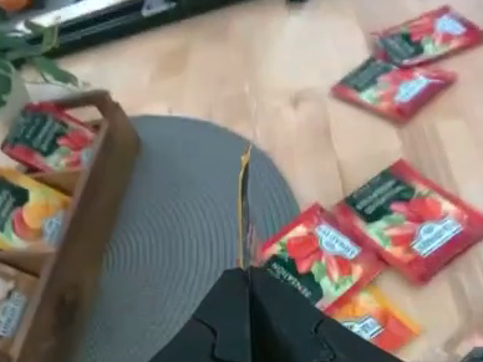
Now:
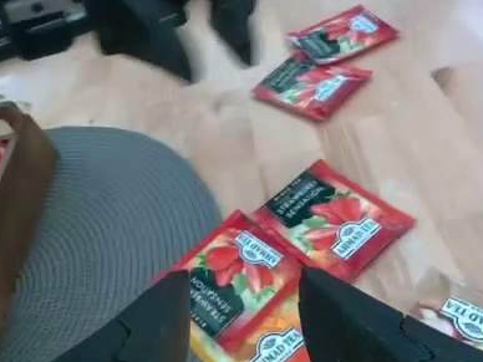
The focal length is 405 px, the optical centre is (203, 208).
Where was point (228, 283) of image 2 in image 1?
[308, 270]
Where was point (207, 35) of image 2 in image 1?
[284, 30]
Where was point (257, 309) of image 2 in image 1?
[335, 296]
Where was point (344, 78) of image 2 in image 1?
[427, 81]
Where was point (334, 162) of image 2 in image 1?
[414, 163]
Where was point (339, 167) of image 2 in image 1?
[420, 168]
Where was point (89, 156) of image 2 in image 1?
[169, 144]
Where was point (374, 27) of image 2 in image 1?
[461, 29]
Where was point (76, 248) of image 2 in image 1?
[159, 228]
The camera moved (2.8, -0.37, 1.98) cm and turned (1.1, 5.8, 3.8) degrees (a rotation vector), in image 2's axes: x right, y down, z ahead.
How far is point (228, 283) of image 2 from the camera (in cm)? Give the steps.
In image 1: (308, 270)
Lens distortion: small
Corrected for the turn = (308, 270) rotated by (-1.1, -5.8, -3.8) degrees = (270, 271)
Parallax in x = 270 - 228 = 42 px
Pixels from centre = 270 - 203 = 67 px
Depth = (focal length * move right - pixels from centre * move ahead) / parallax = (405 * 2.8 - 67 * 1.98) / 42 = (1134 - 132.66) / 42 = 1001.34 / 42 = 23.8 cm
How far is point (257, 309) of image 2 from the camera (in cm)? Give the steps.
In image 1: (335, 296)
Lens distortion: small
Corrected for the turn = (335, 296) rotated by (-1.1, -5.8, -3.8) degrees = (297, 294)
Parallax in x = 297 - 257 = 40 px
Pixels from centre = 297 - 203 = 94 px
Depth = (focal length * move right - pixels from centre * move ahead) / parallax = (405 * 2.8 - 94 * 1.98) / 40 = (1134 - 186.12) / 40 = 947.88 / 40 = 23.7 cm
